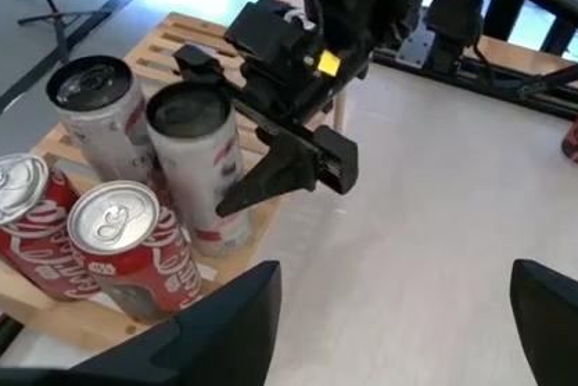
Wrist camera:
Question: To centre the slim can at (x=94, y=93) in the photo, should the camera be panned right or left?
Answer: Left

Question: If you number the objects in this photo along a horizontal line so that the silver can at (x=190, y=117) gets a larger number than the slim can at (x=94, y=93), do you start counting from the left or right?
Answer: Left

